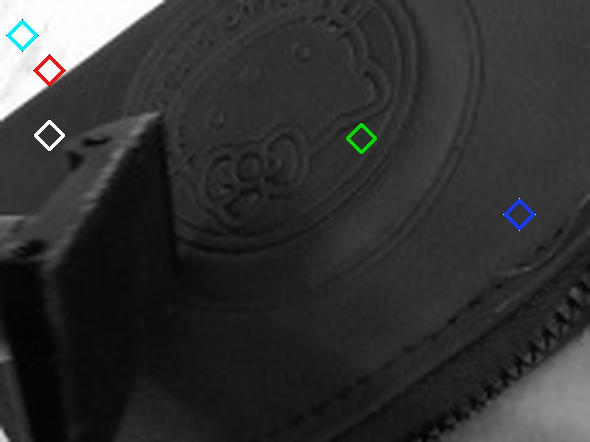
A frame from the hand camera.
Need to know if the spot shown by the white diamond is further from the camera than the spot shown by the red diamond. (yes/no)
No.
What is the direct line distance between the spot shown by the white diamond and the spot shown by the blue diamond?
Best guess: 0.074 metres.
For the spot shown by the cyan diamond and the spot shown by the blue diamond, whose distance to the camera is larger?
My answer is the spot shown by the cyan diamond.
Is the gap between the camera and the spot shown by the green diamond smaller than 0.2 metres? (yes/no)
Yes.
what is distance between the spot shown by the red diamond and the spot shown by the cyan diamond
Approximately 0.018 metres.
